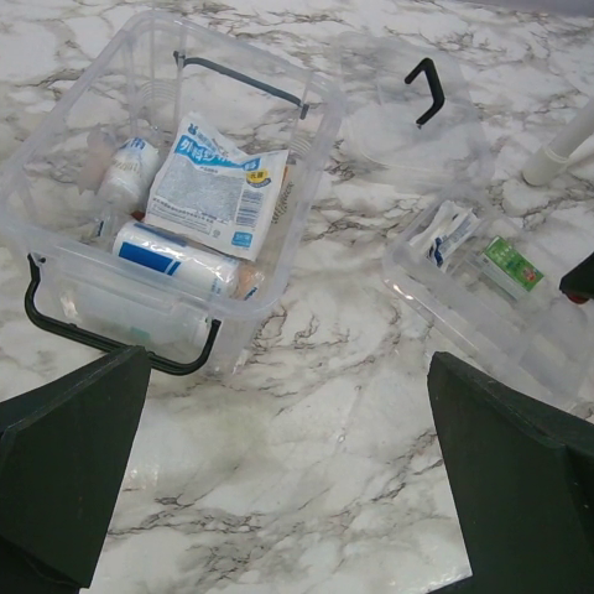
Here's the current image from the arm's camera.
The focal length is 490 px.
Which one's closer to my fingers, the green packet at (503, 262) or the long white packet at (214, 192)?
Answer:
long white packet
